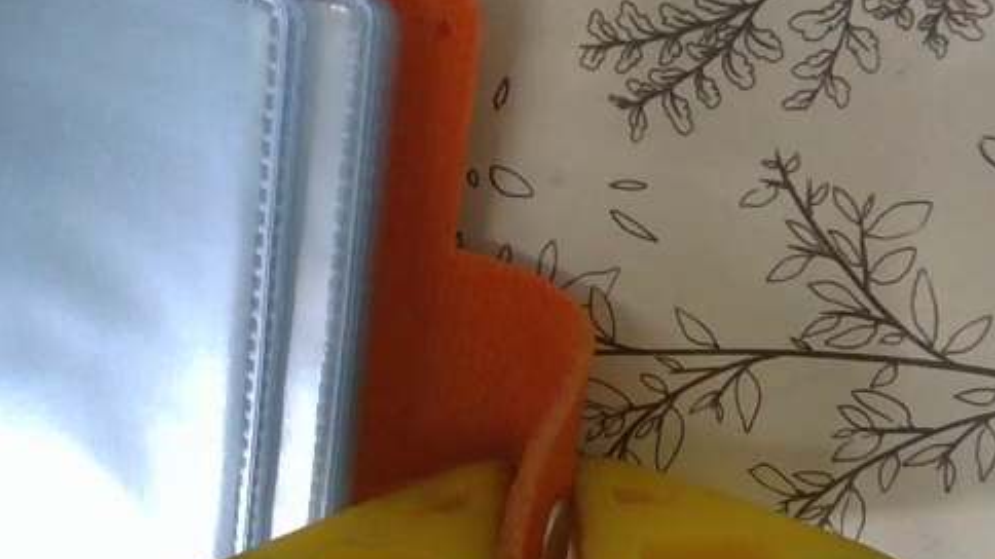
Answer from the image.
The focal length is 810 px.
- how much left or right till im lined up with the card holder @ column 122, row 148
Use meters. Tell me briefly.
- That's 0.042 metres left.
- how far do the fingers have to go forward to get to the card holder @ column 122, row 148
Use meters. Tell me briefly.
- That'd be 0.006 metres.
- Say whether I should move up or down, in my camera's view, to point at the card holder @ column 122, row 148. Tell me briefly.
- I'd say up.
